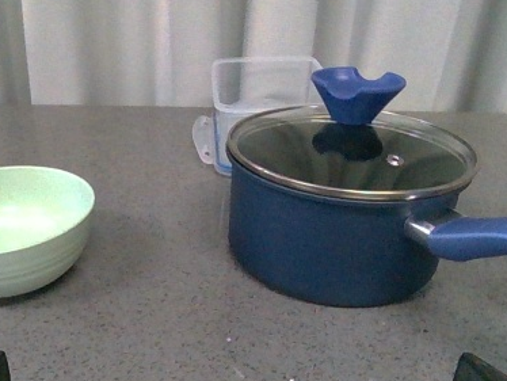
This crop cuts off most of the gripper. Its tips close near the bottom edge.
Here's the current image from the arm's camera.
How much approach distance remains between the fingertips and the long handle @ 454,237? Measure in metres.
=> 0.181 m forward.
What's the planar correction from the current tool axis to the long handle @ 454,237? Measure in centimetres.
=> The gripper should go 14.4 cm to the right and 7.4 cm down.
